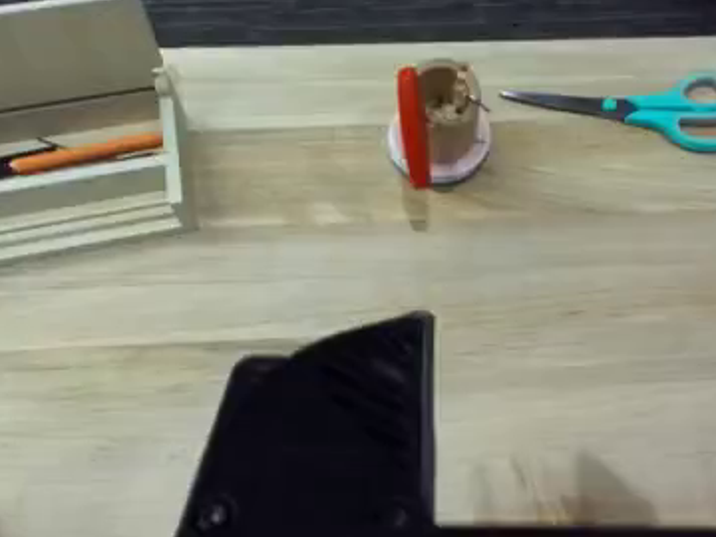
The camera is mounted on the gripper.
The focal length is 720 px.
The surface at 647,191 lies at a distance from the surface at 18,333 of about 47.2 centimetres.
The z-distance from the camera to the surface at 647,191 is 54.9 centimetres.
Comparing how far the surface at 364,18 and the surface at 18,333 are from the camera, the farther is the surface at 364,18.
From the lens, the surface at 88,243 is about 54.8 centimetres away.
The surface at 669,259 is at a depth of 52.2 centimetres.
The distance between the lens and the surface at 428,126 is 49.7 centimetres.
